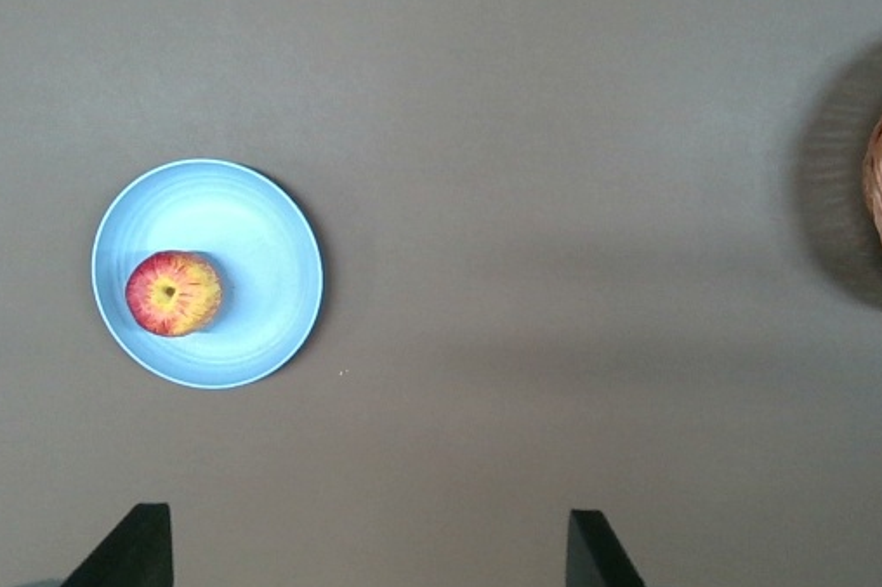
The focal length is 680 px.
Prompt: Figure out whether the red-and-yellow apple at (x=174, y=290) lies left or right of the hand.
Response: To reach the red-and-yellow apple at (x=174, y=290), the hand has to go left.

Prompt: Along the gripper's pointing direction, would the red-and-yellow apple at (x=174, y=290) lie beyond a 20 cm advance? True or false?
Response: True.

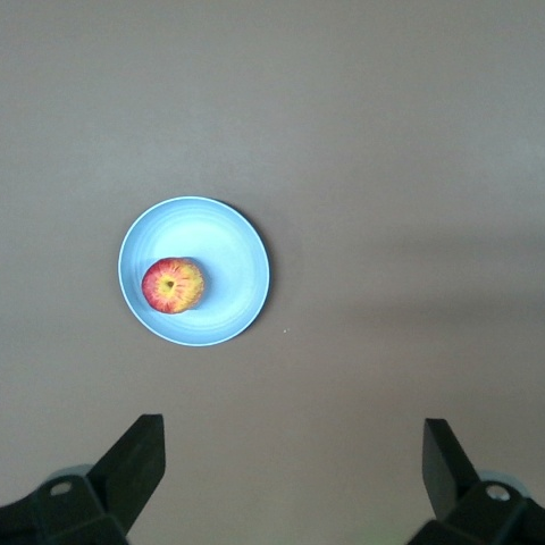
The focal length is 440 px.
Prompt: Figure out whether the red-and-yellow apple at (x=174, y=283) lies left or right of the hand.
Response: To reach the red-and-yellow apple at (x=174, y=283), the hand has to go left.

Prompt: Along the gripper's pointing direction, would the red-and-yellow apple at (x=174, y=283) lie beyond a 53 cm advance? True or false?
Response: False.

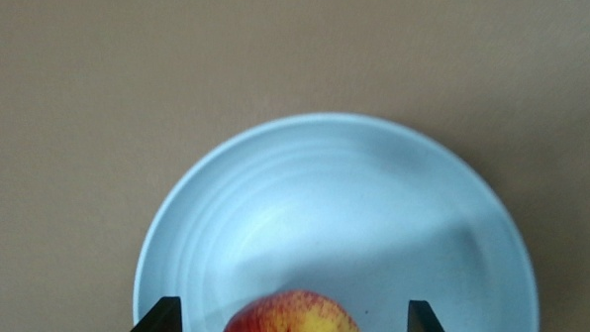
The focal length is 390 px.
Prompt: Figure out whether the blue plate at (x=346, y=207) lies left or right of the hand.
Response: To reach the blue plate, the hand has to go right.

Prompt: Along the gripper's pointing direction, would the blue plate lie beyond a 11 cm advance? True or false?
Response: False.

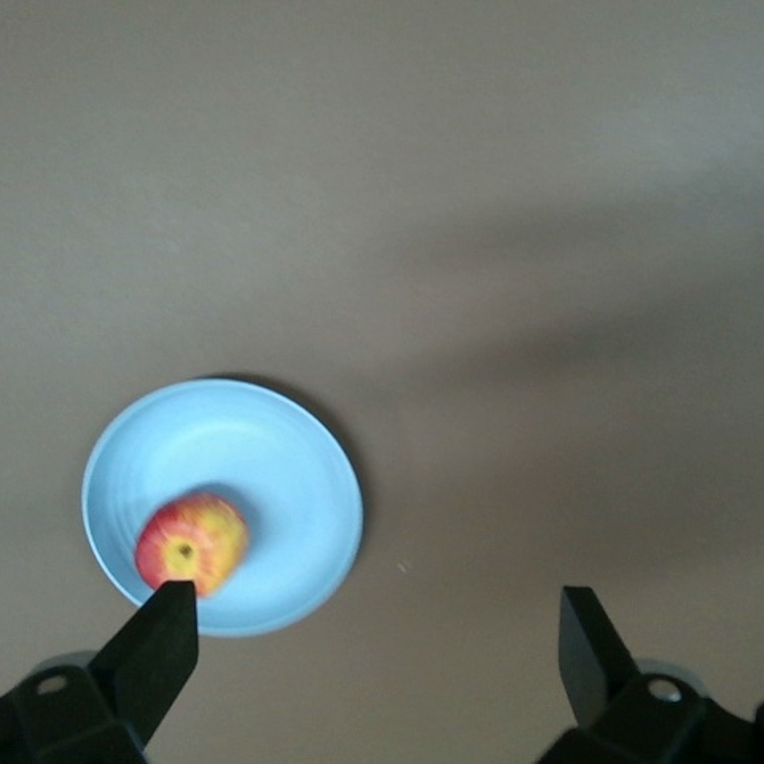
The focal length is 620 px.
Prompt: Figure out whether the red-and-yellow apple lies left or right of the hand.
Response: To reach the red-and-yellow apple, the hand has to go left.

Prompt: Along the gripper's pointing direction, would the red-and-yellow apple lie beyond a 10 cm advance? True or false?
Response: True.

